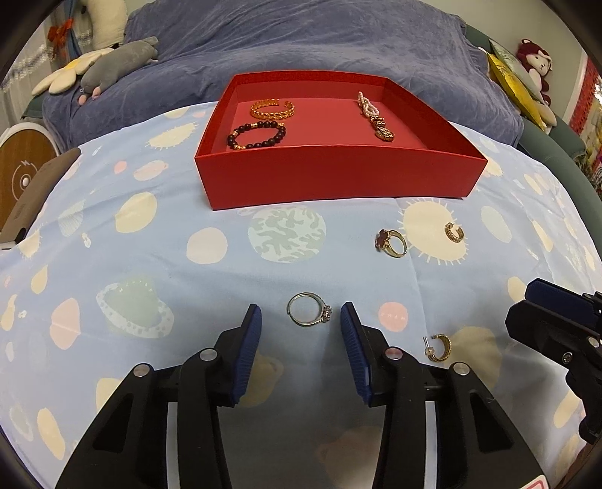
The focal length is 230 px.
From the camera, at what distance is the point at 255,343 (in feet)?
0.346

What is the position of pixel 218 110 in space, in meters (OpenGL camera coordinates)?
(-0.080, 0.136, -0.181)

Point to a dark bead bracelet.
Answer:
(255, 137)

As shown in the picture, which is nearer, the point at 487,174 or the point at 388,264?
the point at 388,264

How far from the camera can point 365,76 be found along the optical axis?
27.4 centimetres

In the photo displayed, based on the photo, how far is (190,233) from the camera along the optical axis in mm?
153

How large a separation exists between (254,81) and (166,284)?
0.996 feet

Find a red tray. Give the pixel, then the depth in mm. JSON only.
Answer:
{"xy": [339, 177], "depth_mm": 157}

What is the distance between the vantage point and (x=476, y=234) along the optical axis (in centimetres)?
16.9

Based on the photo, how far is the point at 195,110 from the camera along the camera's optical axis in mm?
276

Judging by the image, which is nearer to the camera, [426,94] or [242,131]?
[242,131]

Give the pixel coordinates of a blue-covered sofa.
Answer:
(301, 41)

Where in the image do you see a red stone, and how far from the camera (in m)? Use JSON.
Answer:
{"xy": [391, 243], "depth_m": 0.157}

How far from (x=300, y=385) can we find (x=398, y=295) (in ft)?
0.261

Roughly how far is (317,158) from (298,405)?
14.4cm

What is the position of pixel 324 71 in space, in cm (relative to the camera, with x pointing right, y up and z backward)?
(3.2, 26.9, -26.7)

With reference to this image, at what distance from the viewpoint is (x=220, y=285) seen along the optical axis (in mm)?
134

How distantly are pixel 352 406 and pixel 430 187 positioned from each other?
177 millimetres

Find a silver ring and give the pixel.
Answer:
(309,309)

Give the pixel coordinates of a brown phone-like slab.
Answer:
[33,196]

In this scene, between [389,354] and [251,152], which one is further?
[251,152]

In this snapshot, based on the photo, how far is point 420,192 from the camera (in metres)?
0.179

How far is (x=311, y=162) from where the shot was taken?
144mm
